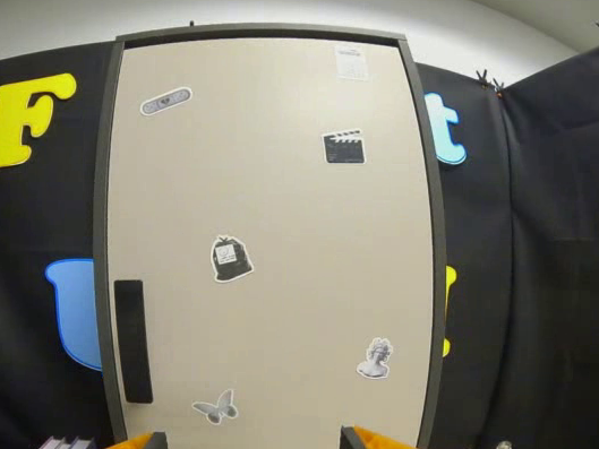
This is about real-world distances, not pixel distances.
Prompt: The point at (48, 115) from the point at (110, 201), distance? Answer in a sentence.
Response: A string stretched from the point at (48, 115) to the point at (110, 201) would measure 0.676 m.

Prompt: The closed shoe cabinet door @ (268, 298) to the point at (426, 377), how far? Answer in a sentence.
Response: distance from the closed shoe cabinet door @ (268, 298) to the point at (426, 377) is roughly 0.219 m

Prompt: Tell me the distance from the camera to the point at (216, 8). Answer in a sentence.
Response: The distance from the camera to the point at (216, 8) comes out to 1.023 m.

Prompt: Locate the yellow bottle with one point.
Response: No yellow bottle in view, so I can't say.

